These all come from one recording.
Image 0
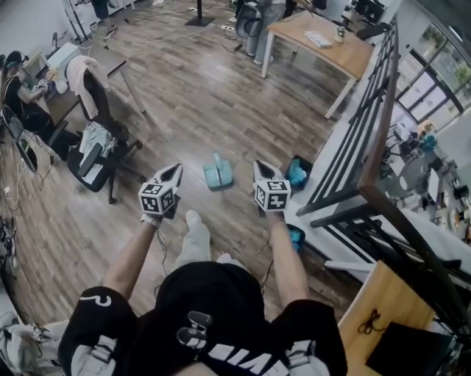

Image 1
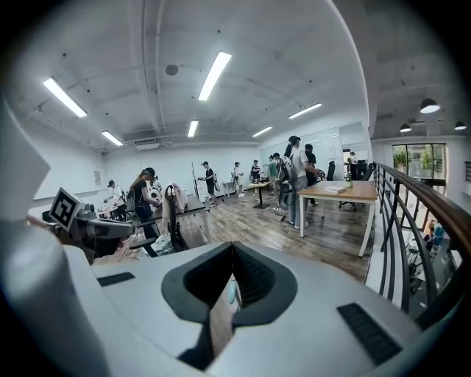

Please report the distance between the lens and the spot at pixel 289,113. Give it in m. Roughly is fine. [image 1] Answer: 4.3 m.
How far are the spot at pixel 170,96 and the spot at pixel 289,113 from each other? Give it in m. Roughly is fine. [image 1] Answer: 4.9 m.
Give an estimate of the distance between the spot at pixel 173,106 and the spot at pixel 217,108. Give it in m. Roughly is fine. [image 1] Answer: 1.6 m.
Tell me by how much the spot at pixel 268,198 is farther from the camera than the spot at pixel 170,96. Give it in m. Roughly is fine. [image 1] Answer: 1.8 m.
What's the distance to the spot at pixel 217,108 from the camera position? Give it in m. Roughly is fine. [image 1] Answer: 3.7 m.
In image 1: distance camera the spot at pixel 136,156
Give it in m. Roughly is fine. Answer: 4.0 m.
